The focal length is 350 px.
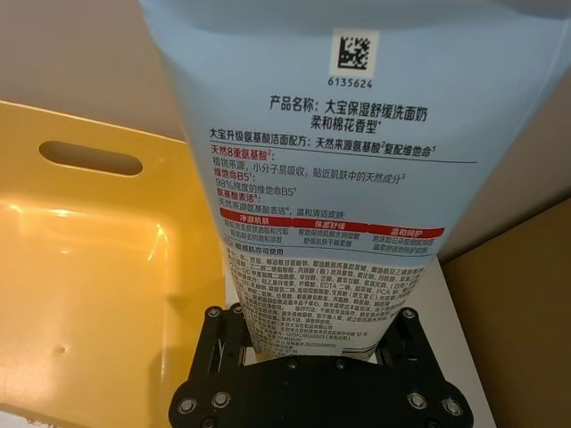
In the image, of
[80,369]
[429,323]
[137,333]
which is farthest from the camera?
[429,323]

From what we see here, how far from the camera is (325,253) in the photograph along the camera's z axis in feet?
0.285

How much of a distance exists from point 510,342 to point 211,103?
1.720 feet

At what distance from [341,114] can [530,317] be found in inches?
19.24

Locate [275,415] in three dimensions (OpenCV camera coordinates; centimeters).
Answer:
(-0.4, 6.1, 10.4)

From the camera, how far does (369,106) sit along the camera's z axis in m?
0.060

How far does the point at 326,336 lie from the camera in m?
0.114

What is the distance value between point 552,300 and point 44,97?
21.46 inches

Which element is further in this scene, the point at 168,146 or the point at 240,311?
the point at 168,146

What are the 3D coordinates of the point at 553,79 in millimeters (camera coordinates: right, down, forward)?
(43, -22, 56)

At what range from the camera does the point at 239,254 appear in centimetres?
9.3

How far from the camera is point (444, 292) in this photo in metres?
0.541

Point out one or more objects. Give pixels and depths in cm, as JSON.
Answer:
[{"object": "pale blue-white tube", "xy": [343, 170], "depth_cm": 6.9}]

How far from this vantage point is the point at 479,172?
0.068 metres

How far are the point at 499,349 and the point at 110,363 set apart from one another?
0.467m

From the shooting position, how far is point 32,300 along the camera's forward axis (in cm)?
29.2

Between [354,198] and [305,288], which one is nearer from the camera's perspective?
[354,198]

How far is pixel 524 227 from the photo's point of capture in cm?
44.8
